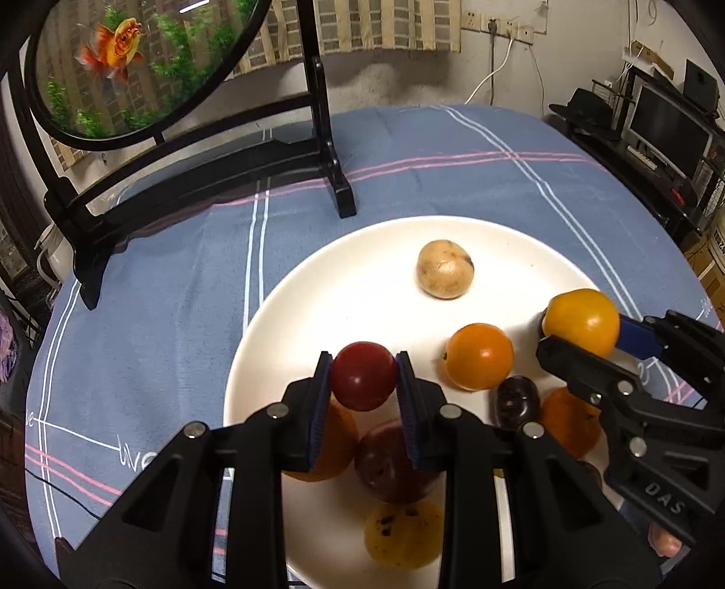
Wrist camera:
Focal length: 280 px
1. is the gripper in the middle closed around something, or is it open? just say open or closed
closed
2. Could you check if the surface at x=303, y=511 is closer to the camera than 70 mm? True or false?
false
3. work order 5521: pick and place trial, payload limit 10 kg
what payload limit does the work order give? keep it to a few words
10 kg
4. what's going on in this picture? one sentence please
a black gripper holds a small round red item above a white plate of round fruit-like things, with a second gripper arm at the right and a round framed goldfish picture behind on a blue cloth.
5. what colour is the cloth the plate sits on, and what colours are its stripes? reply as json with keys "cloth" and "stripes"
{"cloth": "blue", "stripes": ["white", "pink"]}
